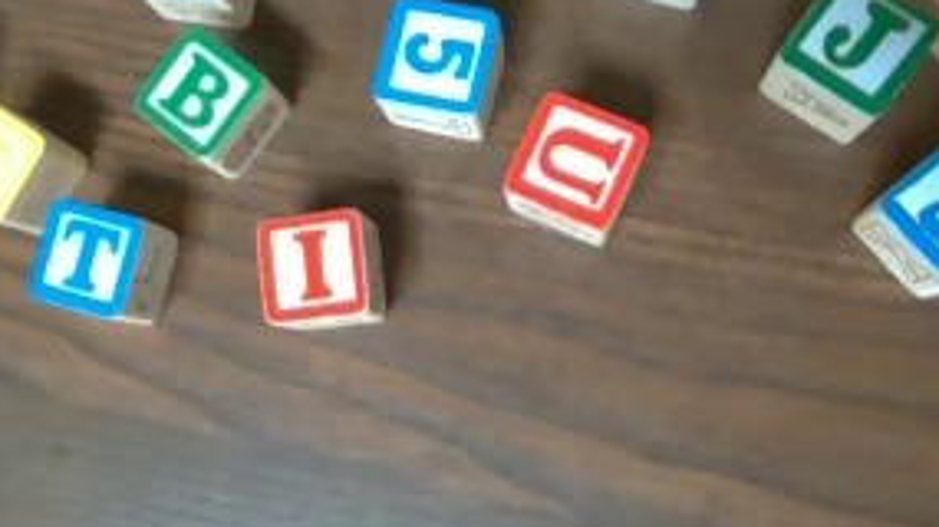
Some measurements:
**Is pulling the red-faced cube at x=584, y=146 to the left in the photo a way to move it away from the blue cube at x=439, y=67?
A. yes
B. no**
B

**Does moving the blue cube at x=439, y=67 leftward, as the camera sees it, eat into the gap between it and the red-faced cube at x=584, y=146?
A. yes
B. no**
B

